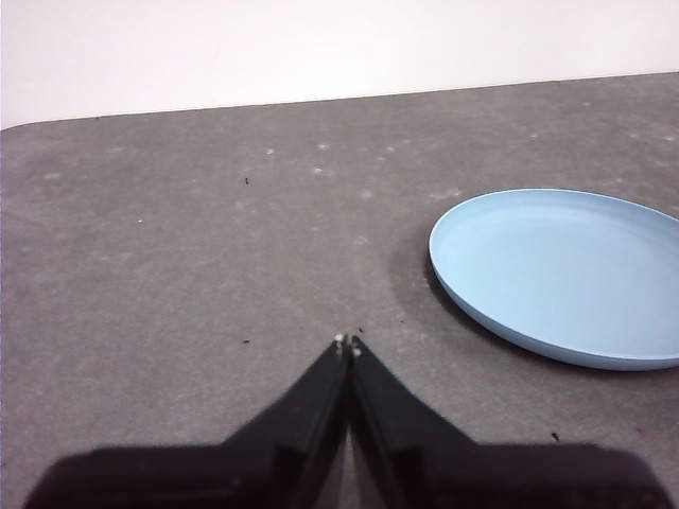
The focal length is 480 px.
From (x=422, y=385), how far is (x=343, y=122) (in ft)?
1.552

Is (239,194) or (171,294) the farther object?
(239,194)

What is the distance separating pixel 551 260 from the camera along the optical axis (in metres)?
0.363

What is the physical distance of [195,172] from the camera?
0.532m

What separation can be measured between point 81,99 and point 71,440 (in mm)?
603

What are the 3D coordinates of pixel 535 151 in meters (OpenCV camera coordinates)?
(0.218, -0.122, 0.564)

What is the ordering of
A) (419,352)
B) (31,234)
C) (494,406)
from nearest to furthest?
(494,406), (419,352), (31,234)

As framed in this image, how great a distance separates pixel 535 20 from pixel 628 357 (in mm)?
678

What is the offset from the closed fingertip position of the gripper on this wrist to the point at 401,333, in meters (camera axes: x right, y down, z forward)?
(0.035, 0.023, 0.175)

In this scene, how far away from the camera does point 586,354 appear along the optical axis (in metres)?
0.258

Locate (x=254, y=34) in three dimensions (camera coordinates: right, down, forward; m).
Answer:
(-0.134, -0.318, 0.695)

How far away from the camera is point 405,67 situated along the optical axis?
763 millimetres

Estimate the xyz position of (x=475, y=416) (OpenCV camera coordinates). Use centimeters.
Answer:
(6.7, 8.5, 25.4)

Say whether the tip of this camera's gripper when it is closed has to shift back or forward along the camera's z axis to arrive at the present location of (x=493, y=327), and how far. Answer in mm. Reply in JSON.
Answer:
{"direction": "forward", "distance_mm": 156}

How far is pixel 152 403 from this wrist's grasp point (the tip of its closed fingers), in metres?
0.178

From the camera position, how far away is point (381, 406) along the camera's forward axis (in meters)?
0.090

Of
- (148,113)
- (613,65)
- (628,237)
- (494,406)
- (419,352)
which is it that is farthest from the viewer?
(613,65)

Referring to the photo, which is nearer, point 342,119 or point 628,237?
point 628,237

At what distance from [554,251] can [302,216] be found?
21.4 centimetres

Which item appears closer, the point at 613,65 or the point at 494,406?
the point at 494,406

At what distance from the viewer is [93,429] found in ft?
0.823

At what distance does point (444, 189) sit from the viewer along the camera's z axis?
485mm

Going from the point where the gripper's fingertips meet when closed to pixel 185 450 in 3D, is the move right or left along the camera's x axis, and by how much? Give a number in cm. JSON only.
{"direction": "left", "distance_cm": 1.9}

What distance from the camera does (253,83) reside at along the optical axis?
0.731 m

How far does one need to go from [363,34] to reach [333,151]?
256 millimetres

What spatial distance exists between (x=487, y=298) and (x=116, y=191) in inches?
15.03

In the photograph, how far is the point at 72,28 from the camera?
64.8 cm
